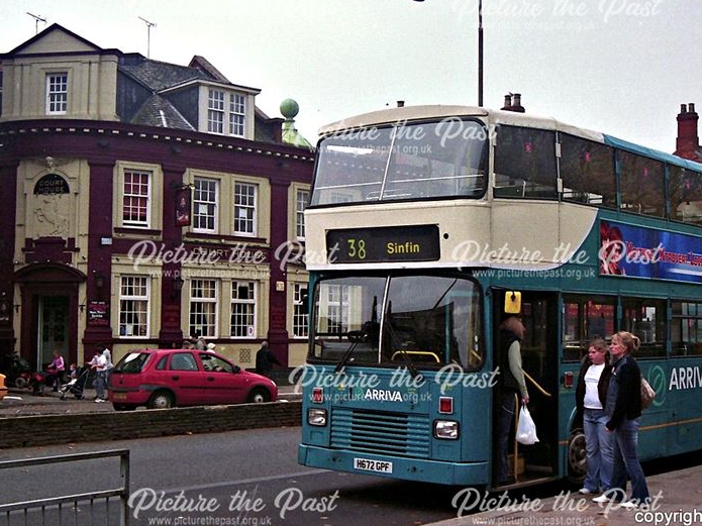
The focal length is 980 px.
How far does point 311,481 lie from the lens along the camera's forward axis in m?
12.9

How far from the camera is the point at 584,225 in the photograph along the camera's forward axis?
11896 millimetres

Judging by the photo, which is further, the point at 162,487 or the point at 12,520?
the point at 162,487

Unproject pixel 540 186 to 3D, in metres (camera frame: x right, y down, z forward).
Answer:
(2.21, -0.89, 11.37)

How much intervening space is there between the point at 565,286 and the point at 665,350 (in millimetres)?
2754

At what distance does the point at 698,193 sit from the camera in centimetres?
1445

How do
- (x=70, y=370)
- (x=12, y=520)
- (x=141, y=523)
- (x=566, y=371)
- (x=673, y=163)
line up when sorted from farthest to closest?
(x=70, y=370), (x=673, y=163), (x=566, y=371), (x=141, y=523), (x=12, y=520)

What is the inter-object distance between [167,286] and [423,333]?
1032 inches

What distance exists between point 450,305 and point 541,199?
5.90 ft

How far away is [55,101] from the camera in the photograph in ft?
116

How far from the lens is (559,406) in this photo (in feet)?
37.9

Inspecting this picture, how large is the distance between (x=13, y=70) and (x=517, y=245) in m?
28.9

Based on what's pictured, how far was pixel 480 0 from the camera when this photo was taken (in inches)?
911

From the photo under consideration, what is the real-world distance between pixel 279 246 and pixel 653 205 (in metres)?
26.8

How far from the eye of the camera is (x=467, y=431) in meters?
10.4

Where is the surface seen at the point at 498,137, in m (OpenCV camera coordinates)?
(1.65, -1.40, 10.95)

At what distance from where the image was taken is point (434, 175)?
10919 millimetres

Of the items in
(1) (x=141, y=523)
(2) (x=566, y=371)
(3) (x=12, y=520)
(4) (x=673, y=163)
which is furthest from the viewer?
(4) (x=673, y=163)

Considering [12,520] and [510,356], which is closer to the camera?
[12,520]

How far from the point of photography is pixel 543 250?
1130 cm

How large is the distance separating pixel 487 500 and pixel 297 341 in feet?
94.0

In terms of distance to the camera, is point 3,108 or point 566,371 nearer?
point 566,371

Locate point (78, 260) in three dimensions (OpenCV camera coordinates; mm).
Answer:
(-9340, -70, 34213)
